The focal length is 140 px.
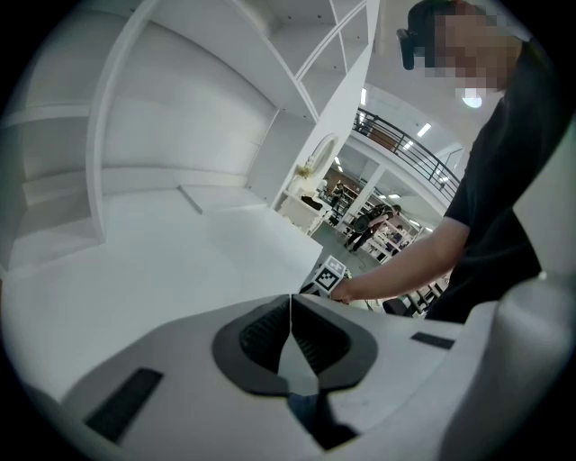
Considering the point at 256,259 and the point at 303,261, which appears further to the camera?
the point at 303,261

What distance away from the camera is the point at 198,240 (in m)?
0.32

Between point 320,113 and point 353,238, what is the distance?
3119 mm

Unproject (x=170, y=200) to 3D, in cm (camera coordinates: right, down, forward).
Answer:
(-40.3, -10.5, 37.3)

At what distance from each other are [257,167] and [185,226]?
21.19 inches

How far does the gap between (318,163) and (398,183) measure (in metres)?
3.48

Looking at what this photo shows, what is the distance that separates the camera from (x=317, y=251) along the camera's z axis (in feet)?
2.03

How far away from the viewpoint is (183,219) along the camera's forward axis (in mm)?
348

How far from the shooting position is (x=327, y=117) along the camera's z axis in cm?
101.7

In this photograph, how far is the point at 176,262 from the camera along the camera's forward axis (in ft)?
0.80

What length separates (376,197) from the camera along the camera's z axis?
394.1cm

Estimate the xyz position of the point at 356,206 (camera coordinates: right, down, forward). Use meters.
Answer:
(2.008, -0.716, 3.698)

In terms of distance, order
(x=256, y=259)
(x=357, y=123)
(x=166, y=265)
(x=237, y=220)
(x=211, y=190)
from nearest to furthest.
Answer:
(x=166, y=265)
(x=256, y=259)
(x=237, y=220)
(x=211, y=190)
(x=357, y=123)

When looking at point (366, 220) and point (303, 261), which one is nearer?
point (303, 261)

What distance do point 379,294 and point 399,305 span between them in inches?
60.94

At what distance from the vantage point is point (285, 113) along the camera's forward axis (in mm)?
582

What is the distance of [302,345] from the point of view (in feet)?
0.29

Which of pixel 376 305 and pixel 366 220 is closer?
pixel 376 305

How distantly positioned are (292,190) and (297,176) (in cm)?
15.5

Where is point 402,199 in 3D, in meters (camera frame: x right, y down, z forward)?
(3.919, -1.085, 3.780)

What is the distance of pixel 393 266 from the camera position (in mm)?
302

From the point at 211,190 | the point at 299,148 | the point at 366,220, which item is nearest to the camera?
the point at 211,190

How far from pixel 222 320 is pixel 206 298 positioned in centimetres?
21.9
